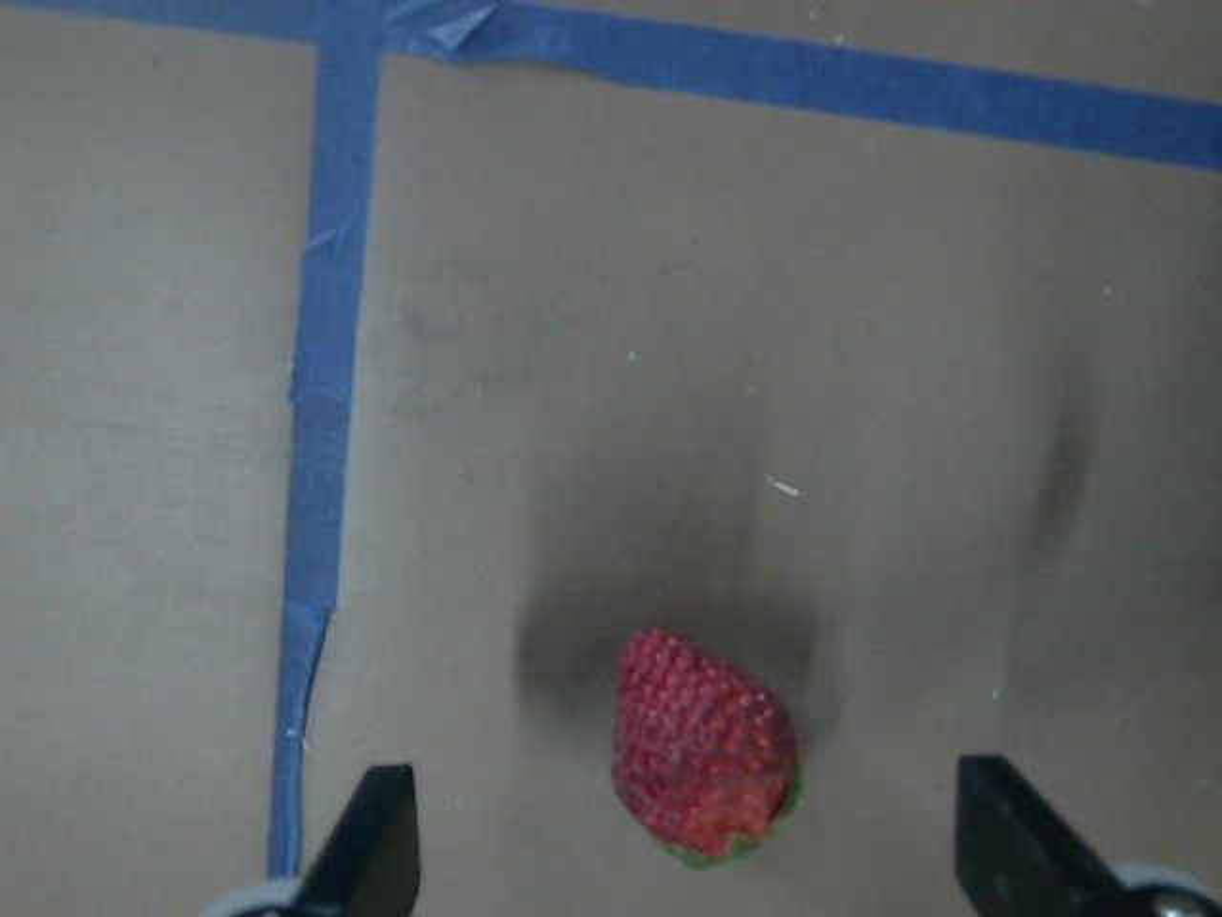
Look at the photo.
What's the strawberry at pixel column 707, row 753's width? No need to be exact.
Maybe 3 cm.
